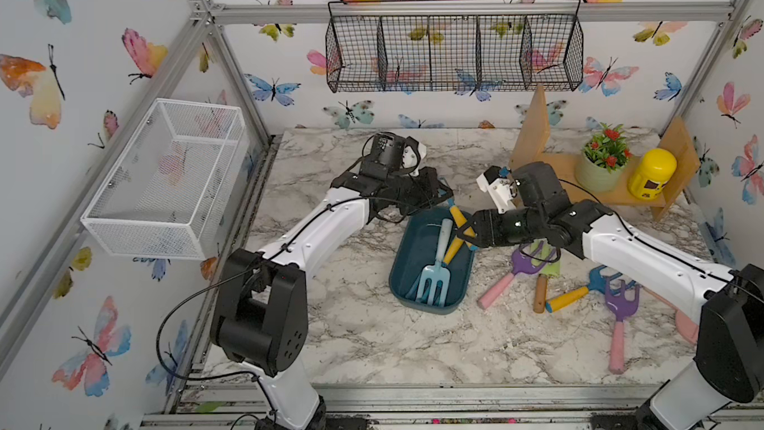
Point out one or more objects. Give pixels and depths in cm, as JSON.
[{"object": "yellow canister", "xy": [656, 167], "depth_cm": 92.1}, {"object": "potted red flower plant", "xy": [609, 139], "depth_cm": 90.1}]
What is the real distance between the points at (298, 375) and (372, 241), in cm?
45.1
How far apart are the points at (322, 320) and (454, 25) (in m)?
0.708
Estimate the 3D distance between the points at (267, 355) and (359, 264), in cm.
50.9
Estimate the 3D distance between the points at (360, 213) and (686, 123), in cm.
98.9
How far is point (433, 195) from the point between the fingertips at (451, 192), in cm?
11.4
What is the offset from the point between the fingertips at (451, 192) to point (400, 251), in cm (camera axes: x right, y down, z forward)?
-11.1, 12.9, 4.8
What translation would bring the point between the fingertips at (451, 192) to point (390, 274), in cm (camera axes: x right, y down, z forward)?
-12.7, 17.2, 1.5
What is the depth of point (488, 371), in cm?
83.4
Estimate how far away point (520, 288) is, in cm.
94.1
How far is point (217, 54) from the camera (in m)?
1.014
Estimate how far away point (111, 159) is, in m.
0.653
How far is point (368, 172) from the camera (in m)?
0.709
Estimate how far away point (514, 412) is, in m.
0.792
